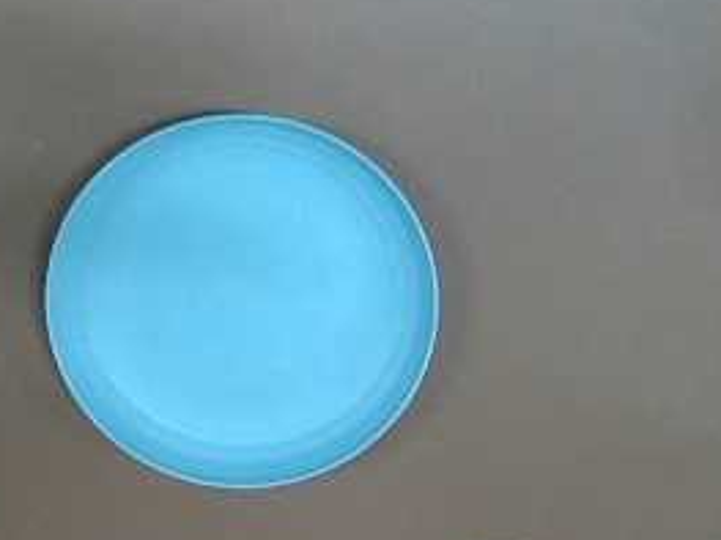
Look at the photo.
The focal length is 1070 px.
**For a two-finger grasp, how wide is the blue plate at (239, 267), in inches?**
8.0

**the depth at the blue plate at (239, 267), in inches?**
21.9

